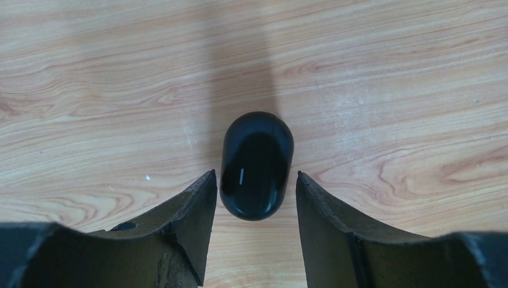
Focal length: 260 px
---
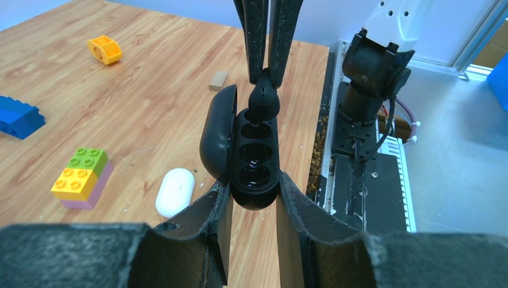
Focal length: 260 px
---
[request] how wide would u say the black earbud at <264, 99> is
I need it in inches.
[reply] 0.5 in
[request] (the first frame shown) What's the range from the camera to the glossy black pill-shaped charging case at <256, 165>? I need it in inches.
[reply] 5.5 in
